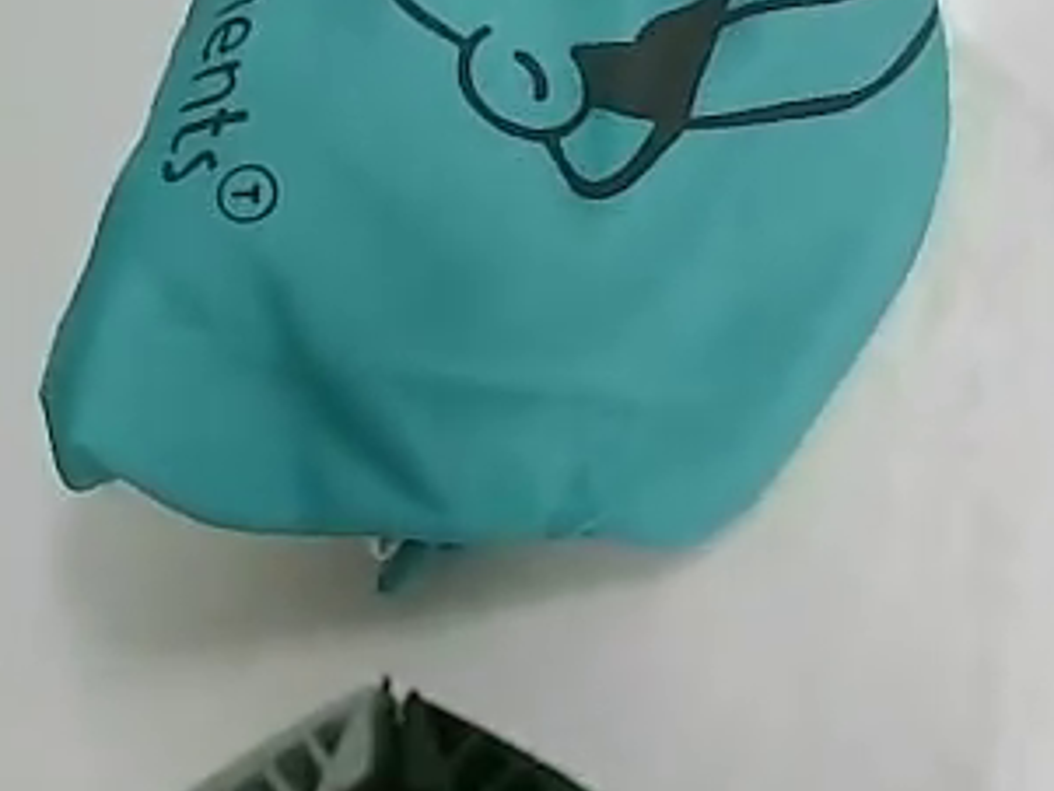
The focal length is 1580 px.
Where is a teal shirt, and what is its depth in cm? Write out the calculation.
Pixel: (523, 271)
Opposite edges: (165, 77), (874, 330)
Apparent size = sqrt((874 - 165)**2 + (330 - 77)**2) = 753 px
Real size ~ 15.4 cm
Distance = focal length * real size / apparent size = 1580 * 15.4 / 753 = 32.3 cm
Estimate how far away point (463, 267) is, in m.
0.295
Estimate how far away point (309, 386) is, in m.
0.301
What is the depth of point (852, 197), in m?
0.290
